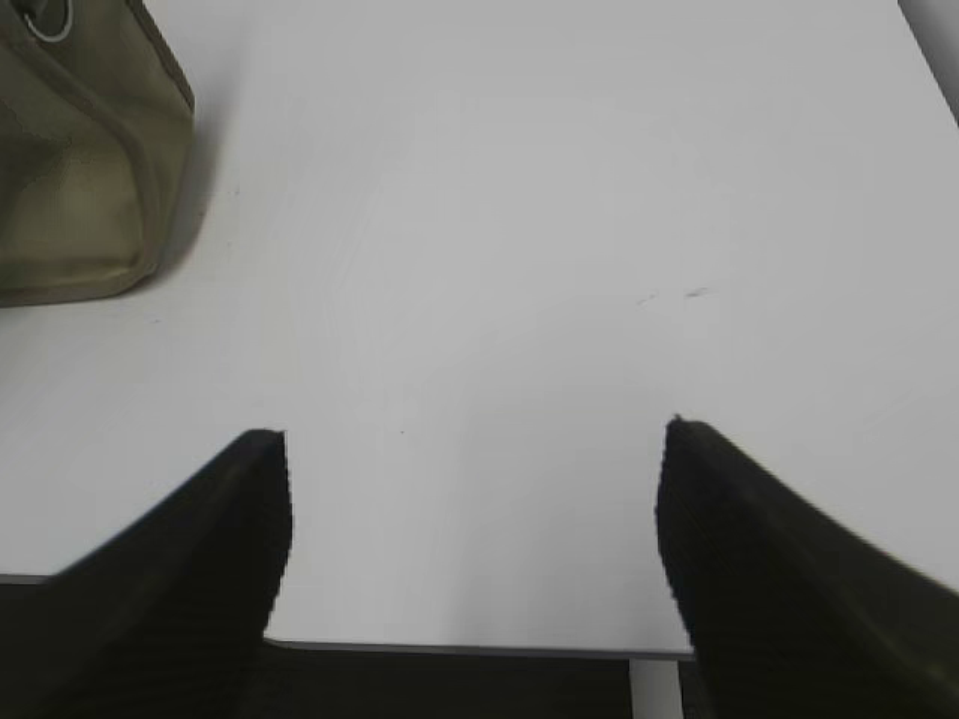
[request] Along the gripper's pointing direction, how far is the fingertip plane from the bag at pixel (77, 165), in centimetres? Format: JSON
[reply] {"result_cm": 28.8}
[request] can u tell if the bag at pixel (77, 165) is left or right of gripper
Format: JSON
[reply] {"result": "left"}
